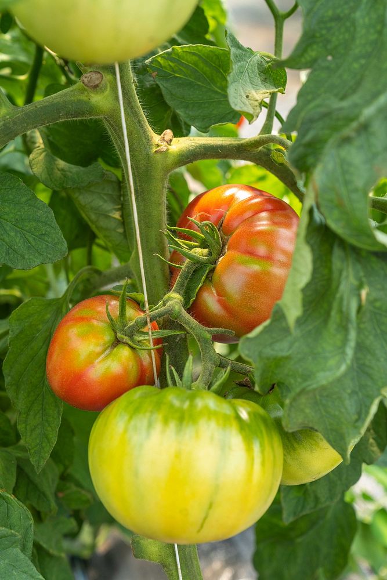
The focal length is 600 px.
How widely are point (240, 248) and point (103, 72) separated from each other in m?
0.18

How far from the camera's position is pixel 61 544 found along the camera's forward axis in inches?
29.1

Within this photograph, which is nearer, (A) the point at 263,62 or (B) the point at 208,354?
(B) the point at 208,354

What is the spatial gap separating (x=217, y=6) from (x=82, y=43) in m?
0.68

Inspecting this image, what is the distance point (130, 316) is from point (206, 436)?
0.47 feet

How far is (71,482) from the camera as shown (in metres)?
0.86

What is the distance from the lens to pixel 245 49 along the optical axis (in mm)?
531

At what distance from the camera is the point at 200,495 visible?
37 cm

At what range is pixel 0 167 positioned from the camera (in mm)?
875

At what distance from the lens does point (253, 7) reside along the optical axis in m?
3.57

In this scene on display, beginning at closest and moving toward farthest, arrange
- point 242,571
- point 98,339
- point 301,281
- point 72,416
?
point 301,281 < point 98,339 < point 72,416 < point 242,571

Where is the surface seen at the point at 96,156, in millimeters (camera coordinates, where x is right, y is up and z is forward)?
(-115, 157, 708)

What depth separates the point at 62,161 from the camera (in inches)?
25.2

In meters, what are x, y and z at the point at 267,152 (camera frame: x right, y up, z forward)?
(0.07, 0.12, 0.55)

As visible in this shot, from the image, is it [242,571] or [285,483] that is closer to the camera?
[285,483]

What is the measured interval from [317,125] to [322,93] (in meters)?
0.04

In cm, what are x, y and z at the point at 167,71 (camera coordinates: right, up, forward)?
(-2, 21, 59)

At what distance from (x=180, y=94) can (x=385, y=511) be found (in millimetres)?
932

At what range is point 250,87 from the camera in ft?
1.64

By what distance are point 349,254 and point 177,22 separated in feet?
0.57

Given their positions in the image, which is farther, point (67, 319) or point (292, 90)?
point (292, 90)

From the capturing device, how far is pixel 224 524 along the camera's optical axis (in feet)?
1.23

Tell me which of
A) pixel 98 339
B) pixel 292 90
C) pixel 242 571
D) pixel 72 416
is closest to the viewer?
pixel 98 339
